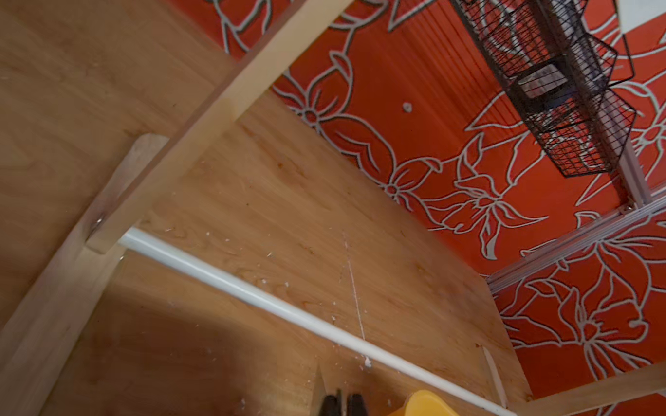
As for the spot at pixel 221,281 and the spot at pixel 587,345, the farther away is the spot at pixel 587,345.
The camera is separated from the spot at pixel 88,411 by 16.6 cm.
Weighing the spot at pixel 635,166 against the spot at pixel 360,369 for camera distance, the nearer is the spot at pixel 360,369.
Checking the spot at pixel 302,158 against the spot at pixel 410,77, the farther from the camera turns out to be the spot at pixel 410,77.
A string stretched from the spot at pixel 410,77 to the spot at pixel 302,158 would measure 23.8 cm.
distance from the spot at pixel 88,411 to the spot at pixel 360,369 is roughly 23.1 cm
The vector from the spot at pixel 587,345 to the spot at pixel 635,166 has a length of 37.9 cm.
